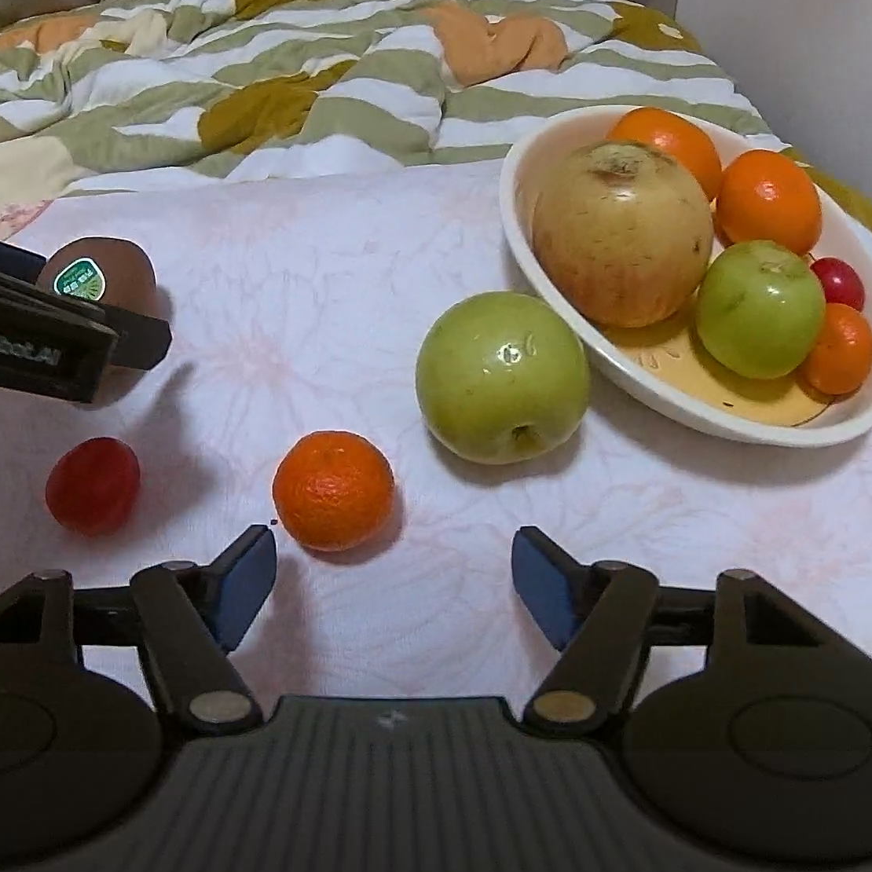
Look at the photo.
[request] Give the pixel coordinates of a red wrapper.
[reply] I'd need a view that shows the red wrapper, and this one doesn't.
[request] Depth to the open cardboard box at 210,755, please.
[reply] I'd need a view that shows the open cardboard box, and this one doesn't.
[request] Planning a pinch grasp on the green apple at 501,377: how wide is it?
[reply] roughly 5.3 centimetres
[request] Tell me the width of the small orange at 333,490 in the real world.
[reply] roughly 3.5 centimetres
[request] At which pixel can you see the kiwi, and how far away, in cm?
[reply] 98,276, 19.2 centimetres
